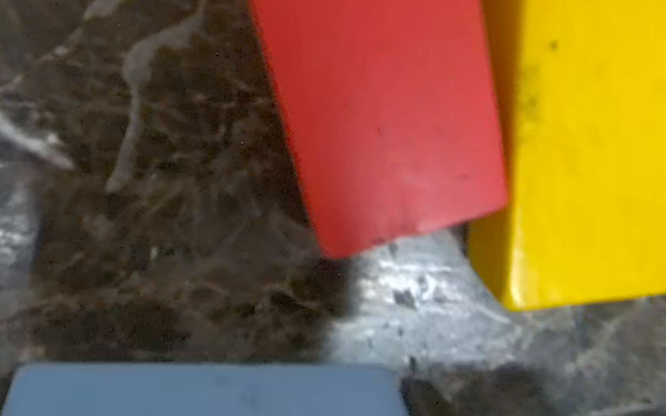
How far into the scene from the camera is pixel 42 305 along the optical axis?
102mm

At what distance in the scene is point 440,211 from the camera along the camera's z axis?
0.094 meters

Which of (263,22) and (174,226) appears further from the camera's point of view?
(174,226)

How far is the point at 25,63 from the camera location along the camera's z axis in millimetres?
82

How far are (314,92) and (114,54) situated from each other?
0.033 m

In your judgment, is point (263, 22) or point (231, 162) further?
point (231, 162)

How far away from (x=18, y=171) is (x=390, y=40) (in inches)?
2.47

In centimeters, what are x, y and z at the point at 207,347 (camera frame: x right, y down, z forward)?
(-2.5, 2.4, 11.3)

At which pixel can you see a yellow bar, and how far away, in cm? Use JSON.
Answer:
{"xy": [603, 97], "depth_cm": 9.2}

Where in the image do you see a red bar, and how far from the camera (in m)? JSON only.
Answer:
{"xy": [358, 8], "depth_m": 0.077}

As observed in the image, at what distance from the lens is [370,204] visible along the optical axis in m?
0.091

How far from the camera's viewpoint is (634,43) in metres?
0.090

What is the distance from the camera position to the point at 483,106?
0.289 feet

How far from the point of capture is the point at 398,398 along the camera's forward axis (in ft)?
0.328

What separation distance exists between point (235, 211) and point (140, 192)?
0.017 metres

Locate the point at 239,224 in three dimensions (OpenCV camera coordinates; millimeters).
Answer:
(-17, 2, 103)

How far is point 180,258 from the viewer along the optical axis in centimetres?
10.4

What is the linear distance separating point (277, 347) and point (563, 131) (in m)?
0.061
